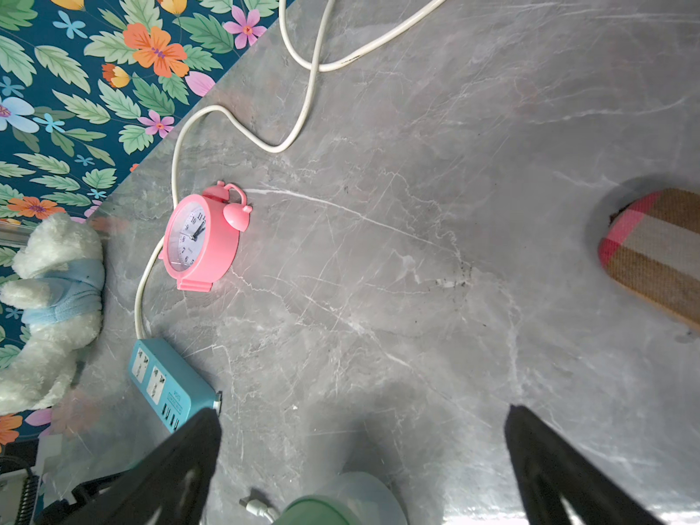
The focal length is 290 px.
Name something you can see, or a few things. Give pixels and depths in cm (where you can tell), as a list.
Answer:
- grinder (322, 511)
- striped strap (686, 259): 14.6 cm

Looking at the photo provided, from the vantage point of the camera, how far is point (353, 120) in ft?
1.03

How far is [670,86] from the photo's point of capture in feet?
0.59

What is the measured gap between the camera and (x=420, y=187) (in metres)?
0.26

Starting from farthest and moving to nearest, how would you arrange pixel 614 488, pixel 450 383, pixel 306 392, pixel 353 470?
pixel 306 392, pixel 353 470, pixel 450 383, pixel 614 488

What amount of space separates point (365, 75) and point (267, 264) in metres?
0.22

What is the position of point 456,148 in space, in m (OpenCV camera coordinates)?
(0.091, -0.091, 0.248)

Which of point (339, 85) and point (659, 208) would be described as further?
point (339, 85)

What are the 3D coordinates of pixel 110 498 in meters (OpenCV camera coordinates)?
(-0.054, 0.050, 0.069)

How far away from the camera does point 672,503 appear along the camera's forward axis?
154mm

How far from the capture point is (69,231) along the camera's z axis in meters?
0.53

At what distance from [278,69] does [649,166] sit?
1.340ft

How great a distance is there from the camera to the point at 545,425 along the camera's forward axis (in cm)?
7.9

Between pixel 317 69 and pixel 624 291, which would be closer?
pixel 624 291

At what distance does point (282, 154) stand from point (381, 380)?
10.72 inches

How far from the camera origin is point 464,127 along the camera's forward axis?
0.25 meters

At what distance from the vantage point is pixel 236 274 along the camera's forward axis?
0.38 meters

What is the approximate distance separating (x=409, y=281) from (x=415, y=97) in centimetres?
16.5
